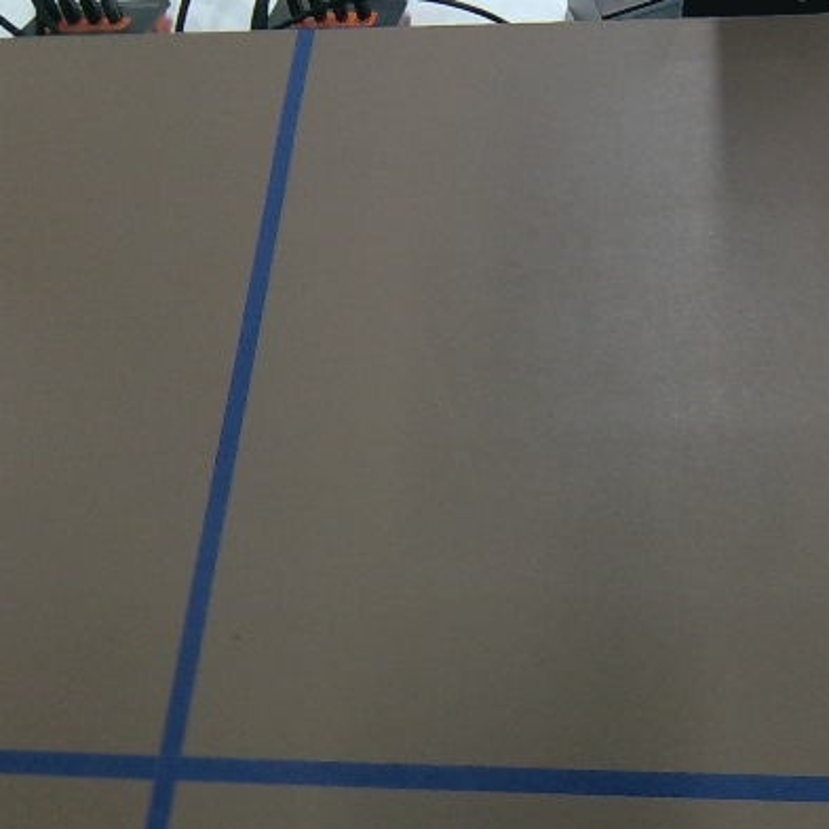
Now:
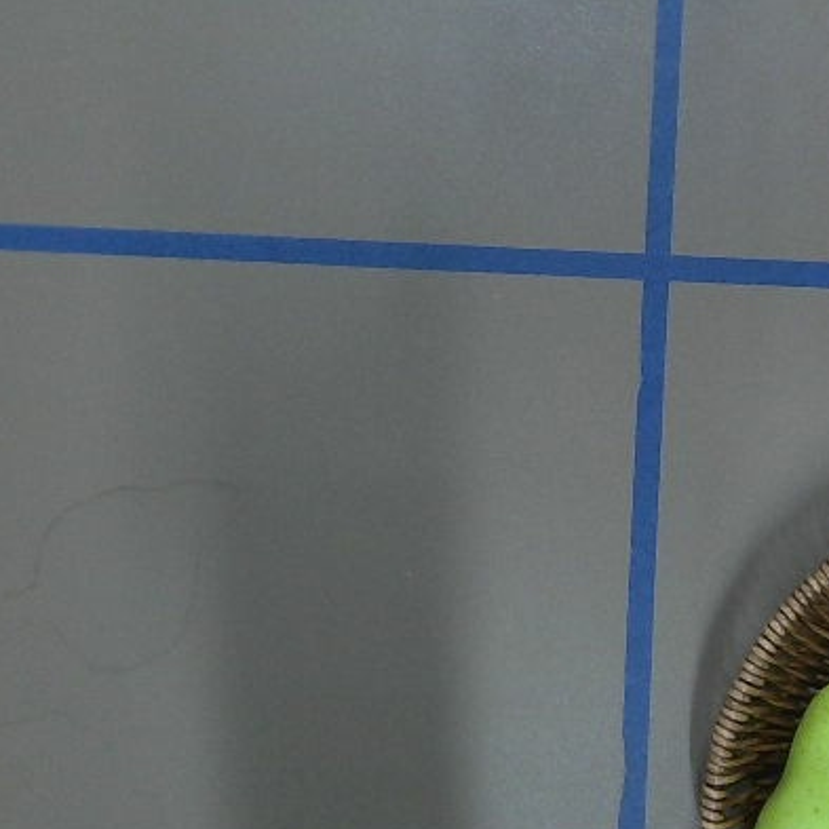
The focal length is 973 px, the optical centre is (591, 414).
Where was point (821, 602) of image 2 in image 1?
out of view
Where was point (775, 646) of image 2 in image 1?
out of view
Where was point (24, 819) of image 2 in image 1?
out of view
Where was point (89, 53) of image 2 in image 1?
[592, 609]
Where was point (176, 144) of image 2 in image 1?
[671, 689]
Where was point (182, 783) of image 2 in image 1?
out of view
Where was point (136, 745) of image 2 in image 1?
out of view
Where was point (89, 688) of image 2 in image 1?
out of view
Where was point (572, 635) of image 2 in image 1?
out of view
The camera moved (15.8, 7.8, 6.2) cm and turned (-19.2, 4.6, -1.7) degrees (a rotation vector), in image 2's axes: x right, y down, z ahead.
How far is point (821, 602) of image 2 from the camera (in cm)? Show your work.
In image 1: out of view, so can't triangulate
Estimated depth ≈ 34.1 cm
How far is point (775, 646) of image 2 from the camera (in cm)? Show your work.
In image 1: out of view, so can't triangulate
Estimated depth ≈ 33.5 cm
